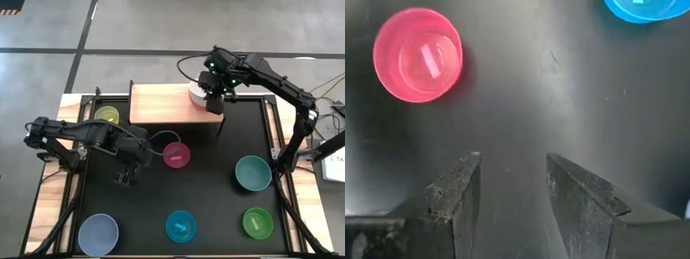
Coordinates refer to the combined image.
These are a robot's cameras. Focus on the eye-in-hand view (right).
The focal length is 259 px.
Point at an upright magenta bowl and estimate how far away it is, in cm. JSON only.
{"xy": [418, 54], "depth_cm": 36.7}
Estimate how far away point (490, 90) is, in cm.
35.8
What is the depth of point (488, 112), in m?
0.36
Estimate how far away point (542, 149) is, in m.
0.35
